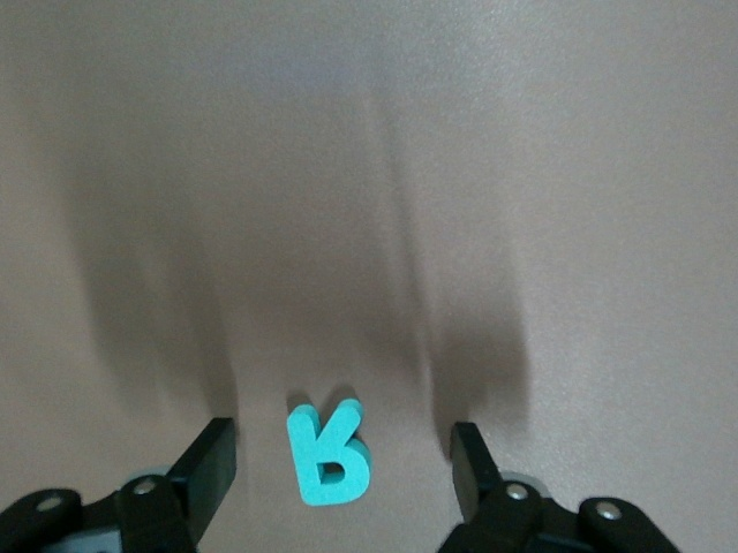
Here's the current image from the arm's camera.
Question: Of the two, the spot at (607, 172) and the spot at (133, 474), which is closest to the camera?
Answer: The spot at (607, 172)

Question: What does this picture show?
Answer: A turquoise letter-shaped piece lies on a plain greyish-beige surface between the two black fingers of a gripper, with soft shadows cast across the surface.

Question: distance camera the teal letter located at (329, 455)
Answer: 15.0 centimetres

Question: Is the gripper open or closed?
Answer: The gripper is open.

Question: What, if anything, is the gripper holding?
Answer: The gripper isn't holding anything.

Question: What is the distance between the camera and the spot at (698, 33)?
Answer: 13.0 centimetres

